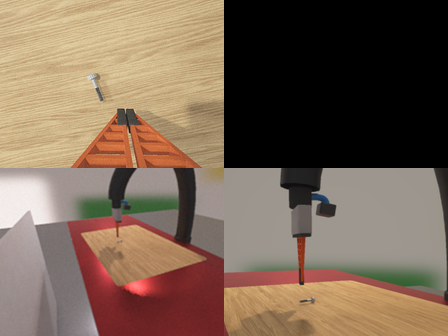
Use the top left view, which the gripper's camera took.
TCP advance needed to reach the bolt: 1.5 inches.
the bolt horizontal side vs hand: Left.
